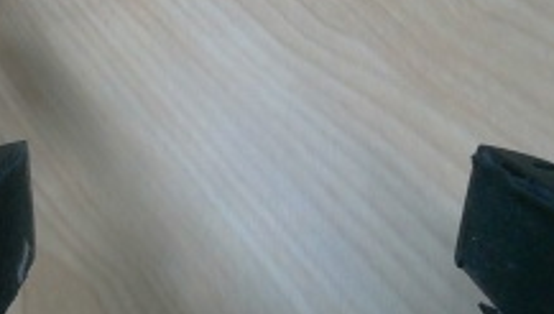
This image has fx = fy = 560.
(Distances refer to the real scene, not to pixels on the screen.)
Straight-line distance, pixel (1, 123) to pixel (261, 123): 0.085 metres.
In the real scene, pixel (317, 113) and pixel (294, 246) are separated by 0.048 metres, point to point.
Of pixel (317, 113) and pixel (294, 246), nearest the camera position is pixel (294, 246).
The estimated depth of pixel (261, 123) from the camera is 0.179 metres.
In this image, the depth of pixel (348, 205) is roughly 0.165 metres.
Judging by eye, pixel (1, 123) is 0.171 metres from the camera.
